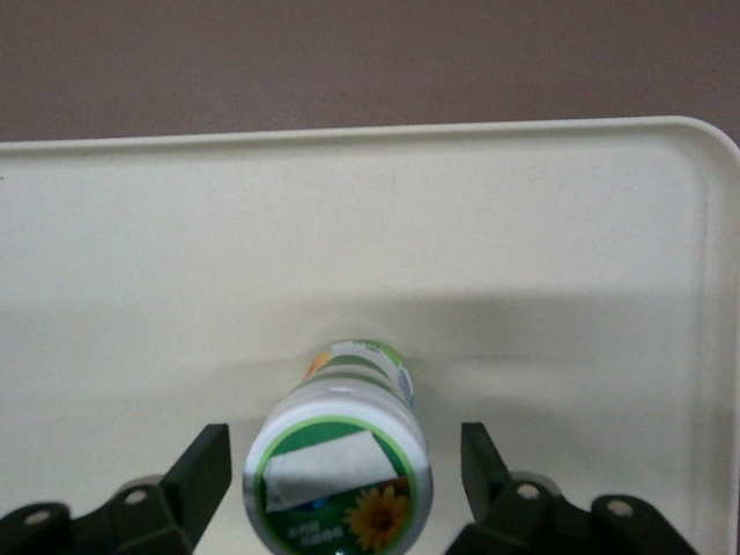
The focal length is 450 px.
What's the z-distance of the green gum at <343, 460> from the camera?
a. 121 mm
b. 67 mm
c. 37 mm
a. 121 mm
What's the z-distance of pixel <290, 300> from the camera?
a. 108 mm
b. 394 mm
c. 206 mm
c. 206 mm
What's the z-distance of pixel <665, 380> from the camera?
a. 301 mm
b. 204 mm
b. 204 mm
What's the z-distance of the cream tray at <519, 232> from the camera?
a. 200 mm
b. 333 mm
a. 200 mm
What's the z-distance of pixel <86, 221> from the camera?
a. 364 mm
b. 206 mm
b. 206 mm
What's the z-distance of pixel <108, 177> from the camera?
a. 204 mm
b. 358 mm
a. 204 mm
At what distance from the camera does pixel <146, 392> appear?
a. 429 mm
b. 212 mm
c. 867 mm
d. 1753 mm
b. 212 mm
